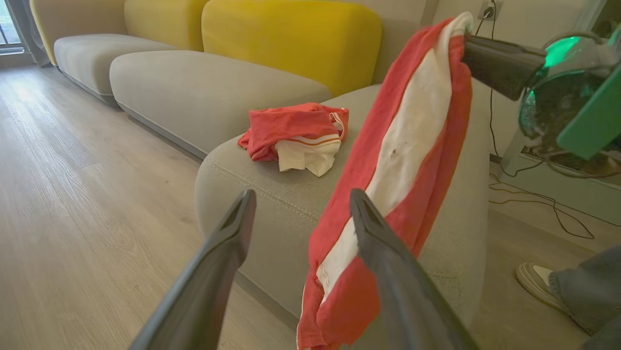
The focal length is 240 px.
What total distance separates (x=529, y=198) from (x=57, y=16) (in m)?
3.529

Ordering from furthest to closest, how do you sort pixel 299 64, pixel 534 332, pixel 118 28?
pixel 118 28, pixel 299 64, pixel 534 332

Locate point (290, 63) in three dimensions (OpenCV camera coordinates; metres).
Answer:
(-0.092, -0.539, 1.223)

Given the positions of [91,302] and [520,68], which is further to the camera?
[91,302]

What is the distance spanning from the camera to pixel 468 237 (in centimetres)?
35.0

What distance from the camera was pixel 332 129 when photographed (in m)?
0.426

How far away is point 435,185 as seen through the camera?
0.501 feet

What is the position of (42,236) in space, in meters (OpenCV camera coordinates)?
(-0.800, 0.207, 0.674)

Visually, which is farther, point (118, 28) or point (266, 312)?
point (118, 28)

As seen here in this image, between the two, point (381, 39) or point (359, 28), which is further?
point (381, 39)

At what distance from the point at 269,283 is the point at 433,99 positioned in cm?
44.2

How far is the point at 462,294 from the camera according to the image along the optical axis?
0.306 metres

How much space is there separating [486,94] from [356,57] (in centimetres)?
71.9

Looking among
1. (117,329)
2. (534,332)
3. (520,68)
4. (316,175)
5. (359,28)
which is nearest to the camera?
(520,68)

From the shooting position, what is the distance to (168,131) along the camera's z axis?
106.5 cm

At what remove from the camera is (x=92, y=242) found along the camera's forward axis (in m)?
0.678

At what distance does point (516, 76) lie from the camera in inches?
5.58

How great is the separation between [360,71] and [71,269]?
1296 millimetres

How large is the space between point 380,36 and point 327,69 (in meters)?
0.341

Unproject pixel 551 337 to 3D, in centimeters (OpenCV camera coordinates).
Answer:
(63.0, 43.8, 56.1)

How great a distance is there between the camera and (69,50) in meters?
1.601

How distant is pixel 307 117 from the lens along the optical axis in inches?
15.47

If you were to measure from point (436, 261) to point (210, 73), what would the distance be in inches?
41.04
